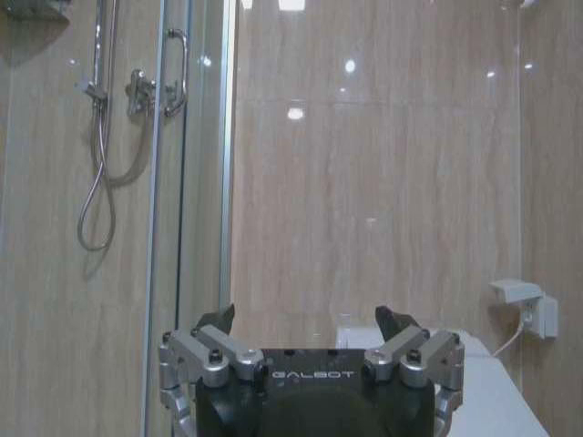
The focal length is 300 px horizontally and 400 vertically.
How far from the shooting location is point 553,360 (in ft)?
2.847

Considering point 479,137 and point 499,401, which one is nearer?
point 499,401

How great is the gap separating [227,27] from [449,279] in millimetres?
976

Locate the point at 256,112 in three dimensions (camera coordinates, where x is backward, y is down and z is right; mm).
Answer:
(-1071, -305, -139)

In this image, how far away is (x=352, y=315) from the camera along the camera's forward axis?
39.62 inches

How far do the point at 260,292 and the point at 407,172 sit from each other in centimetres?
59.7

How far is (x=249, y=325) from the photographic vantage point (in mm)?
1014

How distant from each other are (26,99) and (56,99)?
0.107m

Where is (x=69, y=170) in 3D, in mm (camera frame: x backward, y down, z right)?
(-1041, -145, -796)

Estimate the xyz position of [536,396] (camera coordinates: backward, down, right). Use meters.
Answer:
(-0.930, 0.405, 0.760)

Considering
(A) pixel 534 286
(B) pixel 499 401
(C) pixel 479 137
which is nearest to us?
(B) pixel 499 401

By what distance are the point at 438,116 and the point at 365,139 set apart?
0.872 feet

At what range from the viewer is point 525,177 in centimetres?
98.6

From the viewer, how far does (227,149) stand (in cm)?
100.3

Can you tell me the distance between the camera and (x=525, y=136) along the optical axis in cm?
99.2

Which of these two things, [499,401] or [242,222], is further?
[242,222]

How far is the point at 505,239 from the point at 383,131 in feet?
1.629

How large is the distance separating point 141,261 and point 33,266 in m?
0.396

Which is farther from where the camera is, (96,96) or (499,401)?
(96,96)

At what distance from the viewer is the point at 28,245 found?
1.025 m

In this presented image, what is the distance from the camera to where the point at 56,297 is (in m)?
1.021

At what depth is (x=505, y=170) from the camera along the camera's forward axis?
3.337 feet

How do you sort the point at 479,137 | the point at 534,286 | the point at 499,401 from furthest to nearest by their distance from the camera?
the point at 479,137 > the point at 534,286 > the point at 499,401
